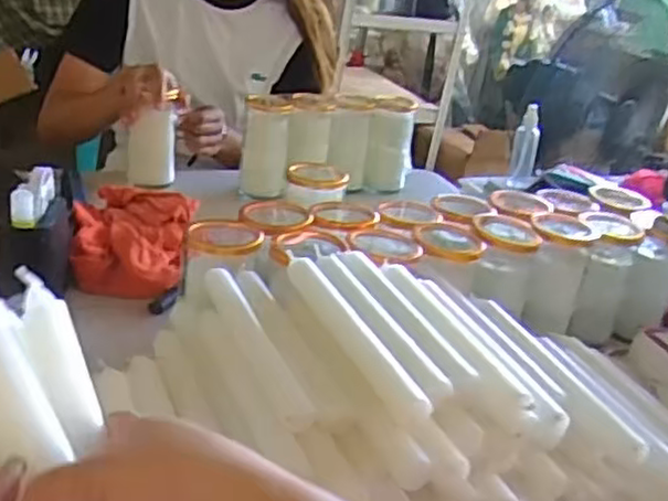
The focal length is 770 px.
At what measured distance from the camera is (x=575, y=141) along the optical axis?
5.998 ft

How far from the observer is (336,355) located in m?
0.503

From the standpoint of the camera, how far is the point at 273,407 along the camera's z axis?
0.485 m

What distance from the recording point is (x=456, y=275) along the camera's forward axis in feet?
2.512

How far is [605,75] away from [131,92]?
3.855 ft

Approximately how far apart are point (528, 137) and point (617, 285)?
55.9 cm

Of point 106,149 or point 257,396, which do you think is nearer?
point 257,396

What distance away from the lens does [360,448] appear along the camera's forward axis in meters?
0.456

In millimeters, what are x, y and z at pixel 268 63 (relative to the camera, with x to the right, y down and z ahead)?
(-118, -338, 1393)

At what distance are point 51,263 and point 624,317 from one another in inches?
24.40

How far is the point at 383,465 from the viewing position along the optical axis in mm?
449

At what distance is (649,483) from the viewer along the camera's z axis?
0.517 metres

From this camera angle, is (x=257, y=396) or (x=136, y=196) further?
(x=136, y=196)

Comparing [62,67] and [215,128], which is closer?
[215,128]

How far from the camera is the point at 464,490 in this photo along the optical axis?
45.1 cm

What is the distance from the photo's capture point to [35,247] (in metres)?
0.737

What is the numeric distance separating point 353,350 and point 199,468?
22.3cm

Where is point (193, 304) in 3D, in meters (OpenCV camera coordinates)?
(-0.112, 0.043, 0.617)

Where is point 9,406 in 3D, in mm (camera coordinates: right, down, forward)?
(-147, 71, 347)

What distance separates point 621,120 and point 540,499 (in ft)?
5.076

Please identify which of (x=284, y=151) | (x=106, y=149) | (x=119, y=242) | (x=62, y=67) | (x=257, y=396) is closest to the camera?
(x=257, y=396)

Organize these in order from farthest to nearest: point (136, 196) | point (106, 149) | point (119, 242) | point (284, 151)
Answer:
point (106, 149) > point (284, 151) > point (136, 196) > point (119, 242)

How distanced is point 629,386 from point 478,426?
227 millimetres
